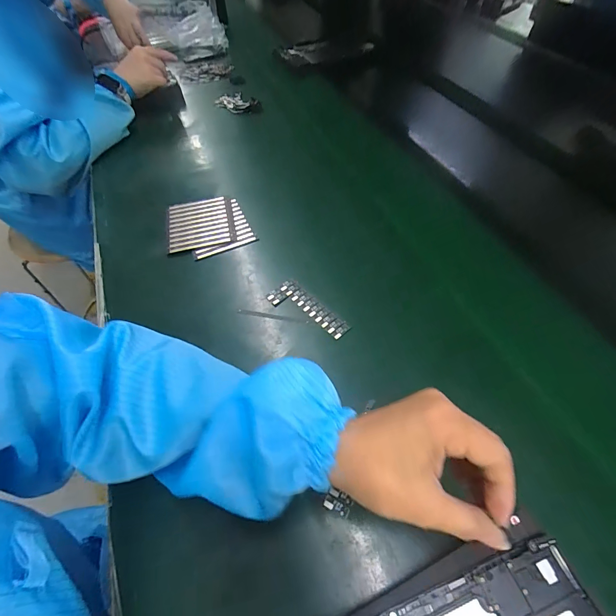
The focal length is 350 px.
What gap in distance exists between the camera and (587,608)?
0.712 feet

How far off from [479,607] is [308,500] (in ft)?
0.425

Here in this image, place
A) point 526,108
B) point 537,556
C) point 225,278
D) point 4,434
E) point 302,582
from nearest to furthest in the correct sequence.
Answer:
1. point 4,434
2. point 537,556
3. point 302,582
4. point 225,278
5. point 526,108

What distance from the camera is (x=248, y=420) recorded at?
0.217 meters

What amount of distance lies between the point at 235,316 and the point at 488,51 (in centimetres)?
142.2

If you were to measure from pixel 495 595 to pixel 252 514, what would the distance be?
0.538 ft

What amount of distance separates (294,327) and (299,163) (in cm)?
67.7

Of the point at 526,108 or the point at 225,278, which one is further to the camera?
the point at 526,108

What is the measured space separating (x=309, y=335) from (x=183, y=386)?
0.157m

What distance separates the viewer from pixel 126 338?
273 mm

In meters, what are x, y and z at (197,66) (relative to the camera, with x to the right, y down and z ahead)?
(-0.265, -0.583, 0.838)

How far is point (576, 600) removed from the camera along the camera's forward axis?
8.65 inches

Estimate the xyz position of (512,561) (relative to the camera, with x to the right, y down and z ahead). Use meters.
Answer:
(0.136, 0.169, 0.232)

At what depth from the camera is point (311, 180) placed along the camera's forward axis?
3.253ft

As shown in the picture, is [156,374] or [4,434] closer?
[4,434]

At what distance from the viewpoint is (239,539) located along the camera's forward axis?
0.913 ft

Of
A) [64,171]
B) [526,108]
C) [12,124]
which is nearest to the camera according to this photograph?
[12,124]

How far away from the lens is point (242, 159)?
33.14 inches

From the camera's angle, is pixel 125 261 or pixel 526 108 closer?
pixel 125 261

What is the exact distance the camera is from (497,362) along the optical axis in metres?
0.355

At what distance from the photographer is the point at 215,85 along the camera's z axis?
774mm

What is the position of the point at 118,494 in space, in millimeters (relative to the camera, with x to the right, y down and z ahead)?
(-155, 153, 285)

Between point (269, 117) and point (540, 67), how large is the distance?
71.2 cm
